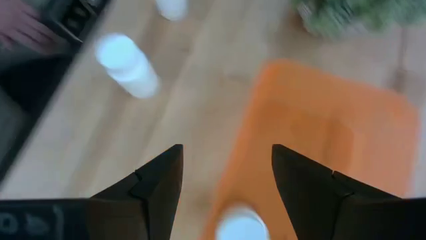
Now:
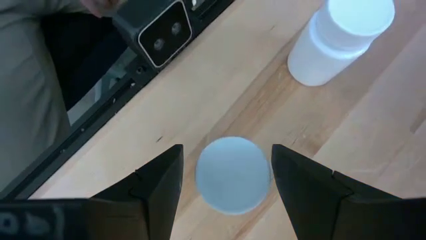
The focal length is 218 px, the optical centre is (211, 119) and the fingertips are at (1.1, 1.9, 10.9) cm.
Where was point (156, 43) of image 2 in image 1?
[73, 24]
